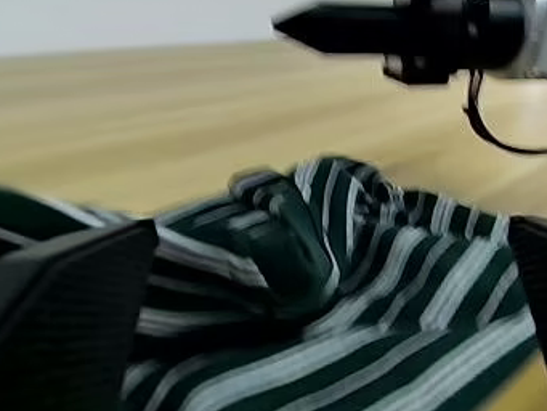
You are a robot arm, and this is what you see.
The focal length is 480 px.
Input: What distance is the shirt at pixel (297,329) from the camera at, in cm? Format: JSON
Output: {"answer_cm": 20.9}
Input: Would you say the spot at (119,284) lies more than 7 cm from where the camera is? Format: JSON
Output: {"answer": true}
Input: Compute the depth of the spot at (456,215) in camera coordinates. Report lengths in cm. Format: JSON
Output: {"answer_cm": 31.5}
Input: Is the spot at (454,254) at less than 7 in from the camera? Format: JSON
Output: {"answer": false}
